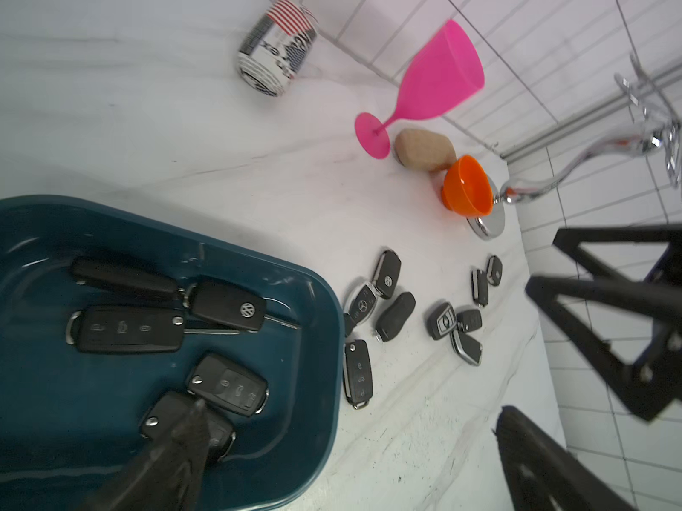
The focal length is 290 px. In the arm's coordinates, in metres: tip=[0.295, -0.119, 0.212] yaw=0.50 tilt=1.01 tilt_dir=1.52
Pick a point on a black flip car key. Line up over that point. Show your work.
Black flip car key: pixel (226, 384)
Spot straight below the gripper: (201, 387)
Gap right in the picture ≈ 0.018 m
Gap up in the picture ≈ 0.002 m
Picture right, in the arm's axes = (cos(yaw), sin(yaw)) = (cos(0.50), sin(0.50)) = (0.878, 0.479)
Picture up, in the arm's axes = (-sin(yaw), cos(yaw)) = (-0.479, 0.878)
Move = gap right × picture right + gap up × picture up = 0.018 × (0.878, 0.479) + 0.002 × (-0.479, 0.878) = (0.015, 0.010) m
New position = tip + move = (0.295, -0.119) + (0.015, 0.010) = (0.310, -0.109) m
Length of the move = √(0.015² + 0.010²) = 0.018 m
Lined up to begin with (within 0.02 m)? 0.018 < 0.02, so yes
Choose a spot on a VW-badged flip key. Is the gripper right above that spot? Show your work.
VW-badged flip key: pixel (388, 272)
Spot straight below the gripper: (201, 387)
Gap right in the picture ≈ 0.223 m
Gap up in the picture ≈ 0.128 m
Picture right, in the arm's axes = (cos(yaw), sin(yaw)) = (cos(0.50), sin(0.50)) = (0.878, 0.479)
Picture up, in the arm's axes = (-sin(yaw), cos(yaw)) = (-0.479, 0.878)
Move = gap right × picture right + gap up × picture up = 0.223 × (0.878, 0.479) + 0.128 × (-0.479, 0.878) = (0.134, 0.219) m
New position = tip + move = (0.295, -0.119) + (0.134, 0.219) = (0.429, 0.100) m
Length of the move = √(0.134² + 0.219²) = 0.257 m
Lined up (within 0.02 m)? 0.257 ≥ 0.02, so no
